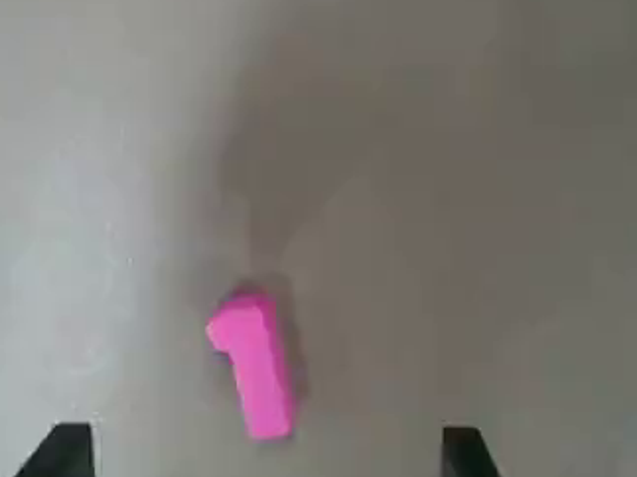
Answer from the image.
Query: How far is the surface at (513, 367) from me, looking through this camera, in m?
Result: 0.210 meters.
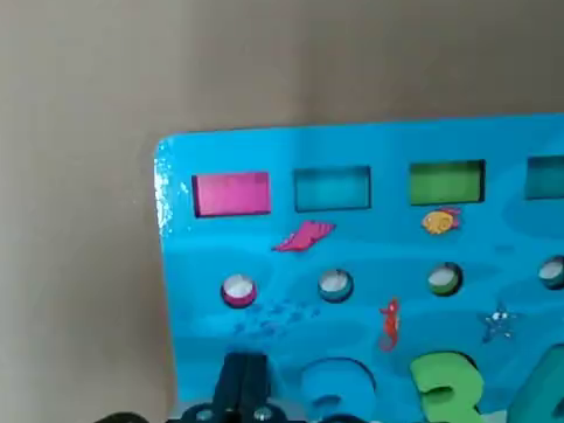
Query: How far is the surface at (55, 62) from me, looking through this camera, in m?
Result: 0.145 meters.
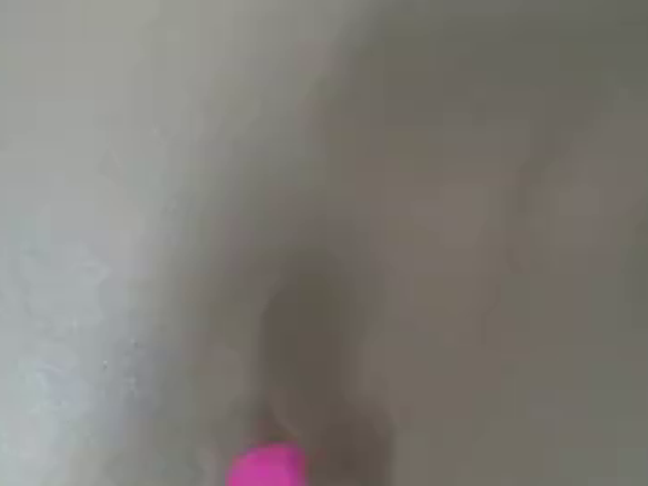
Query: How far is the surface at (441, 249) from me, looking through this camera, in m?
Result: 0.157 meters.
